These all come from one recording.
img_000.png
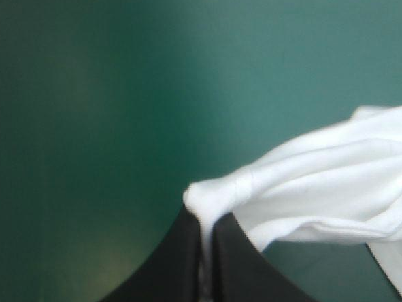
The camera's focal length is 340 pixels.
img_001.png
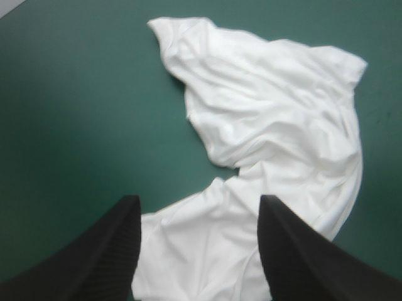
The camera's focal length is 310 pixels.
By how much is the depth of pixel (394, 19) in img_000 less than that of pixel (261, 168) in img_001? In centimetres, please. 6.8 cm
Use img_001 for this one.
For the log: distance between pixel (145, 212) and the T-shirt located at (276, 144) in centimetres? 19.5 cm
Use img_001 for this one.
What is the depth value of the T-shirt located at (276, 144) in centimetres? 41.1 cm
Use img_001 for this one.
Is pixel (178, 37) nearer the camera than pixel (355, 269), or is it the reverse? pixel (355, 269)
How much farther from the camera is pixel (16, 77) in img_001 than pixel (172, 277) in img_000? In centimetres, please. 42.9 cm
